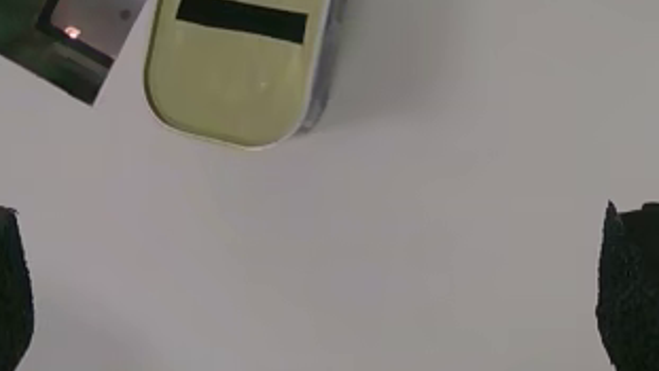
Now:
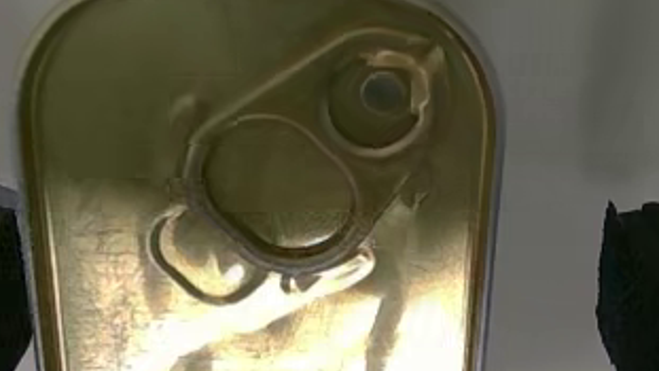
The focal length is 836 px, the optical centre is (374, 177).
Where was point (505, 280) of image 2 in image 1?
[375, 54]
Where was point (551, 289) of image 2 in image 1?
[398, 63]
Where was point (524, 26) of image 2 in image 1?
out of view
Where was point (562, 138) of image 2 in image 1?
out of view
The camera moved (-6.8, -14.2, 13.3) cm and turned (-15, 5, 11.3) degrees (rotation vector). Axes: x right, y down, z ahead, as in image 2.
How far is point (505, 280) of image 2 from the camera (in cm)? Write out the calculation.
Same point in image 1: (375, 54)
Lens distortion: small
Without the rotation = (375, 54) rotated by (15, -5, -11.3) degrees = (250, -174)
Parallax in y = -174 - 280 = -454 px
Pixels from centre = -174 - 177 = -351 px
Depth = (focal length × move down - pixels from centre × move ahead) / parallax = (836 × (-14.2) - (-351) × 13.3) / (-454) = (-11871.2 - (-4668.3)) / (-454) = -7202.9 / (-454) = 15.9 cm
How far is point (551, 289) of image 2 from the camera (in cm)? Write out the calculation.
Same point in image 1: (398, 63)
Lens distortion: small
Without the rotation = (398, 63) rotated by (15, -5, -11.3) degrees = (277, -168)
Parallax in y = -168 - 289 = -457 px
Pixels from centre = -168 - 177 = -345 px
Depth = (focal length × move down - pixels from centre × move ahead) / parallax = (836 × (-14.2) - (-345) × 13.3) / (-457) = (-11871.2 - (-4588.5)) / (-457) = -7282.7 / (-457) = 15.9 cm
